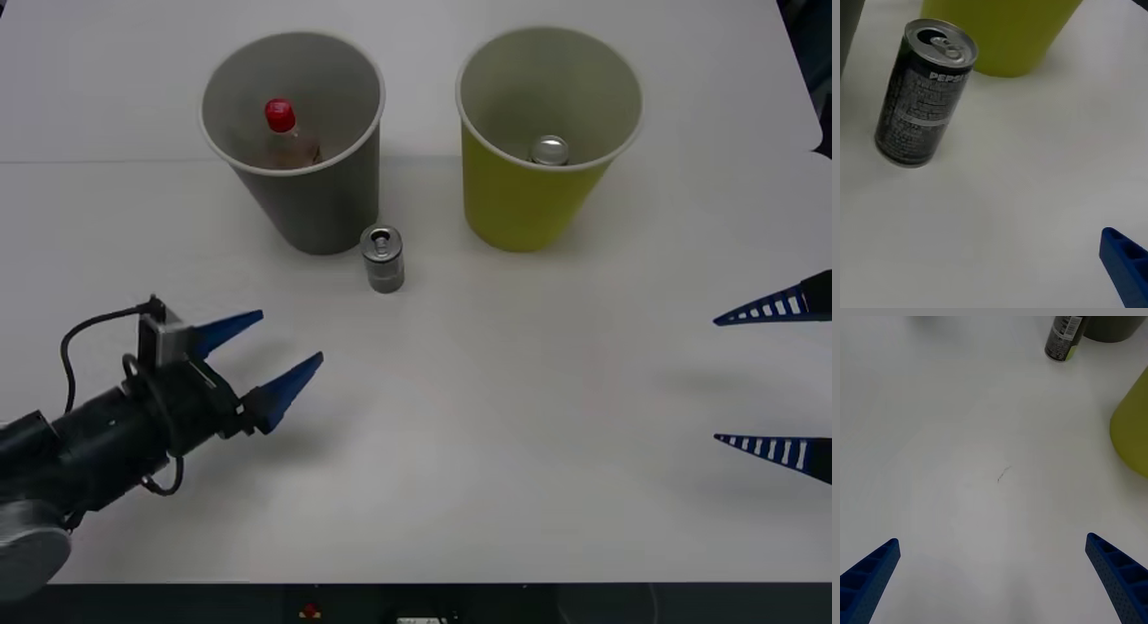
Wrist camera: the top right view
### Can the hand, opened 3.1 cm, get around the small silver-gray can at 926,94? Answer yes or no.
No

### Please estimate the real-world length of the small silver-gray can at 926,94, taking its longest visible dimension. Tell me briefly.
Probably 11.5 cm.

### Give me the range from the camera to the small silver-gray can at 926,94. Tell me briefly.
About 26.7 cm from the camera.

